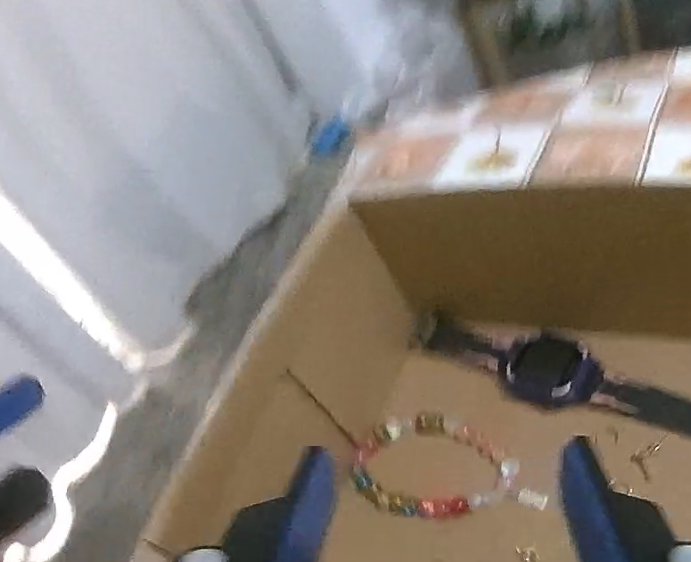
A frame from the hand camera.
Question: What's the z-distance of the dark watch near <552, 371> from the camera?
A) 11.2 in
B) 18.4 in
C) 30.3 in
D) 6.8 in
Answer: A) 11.2 in

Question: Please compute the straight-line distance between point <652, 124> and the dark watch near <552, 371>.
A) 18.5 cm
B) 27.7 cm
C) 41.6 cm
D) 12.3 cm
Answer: B) 27.7 cm

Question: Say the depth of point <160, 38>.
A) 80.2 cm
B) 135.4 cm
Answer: B) 135.4 cm

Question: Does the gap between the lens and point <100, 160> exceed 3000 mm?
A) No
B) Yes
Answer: A) No

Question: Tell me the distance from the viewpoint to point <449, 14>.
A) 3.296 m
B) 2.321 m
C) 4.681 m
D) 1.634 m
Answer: D) 1.634 m

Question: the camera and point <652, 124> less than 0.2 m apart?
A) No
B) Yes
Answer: A) No

